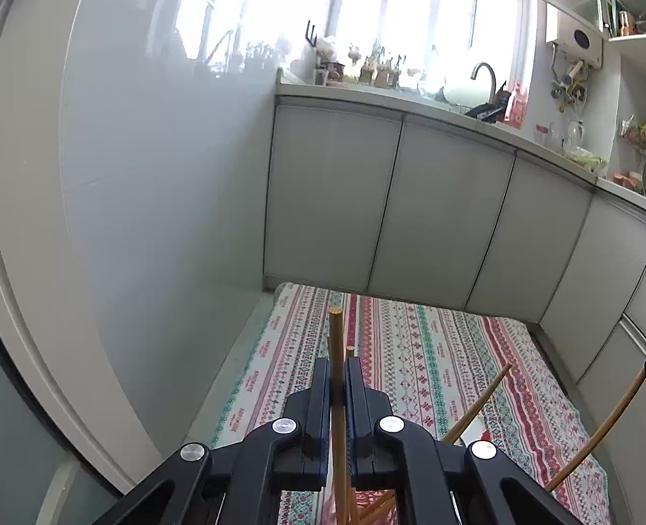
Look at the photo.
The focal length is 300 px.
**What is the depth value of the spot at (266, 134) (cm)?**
I'd say 86.0 centimeters.

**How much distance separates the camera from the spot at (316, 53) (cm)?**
Looks like 119.2 centimeters.

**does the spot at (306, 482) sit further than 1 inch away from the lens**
Yes

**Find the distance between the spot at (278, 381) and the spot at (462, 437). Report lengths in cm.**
Around 28.9 centimeters.

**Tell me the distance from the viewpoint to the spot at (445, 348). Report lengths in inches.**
Somewhere near 20.7 inches.

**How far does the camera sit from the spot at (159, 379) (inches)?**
About 19.0 inches from the camera.

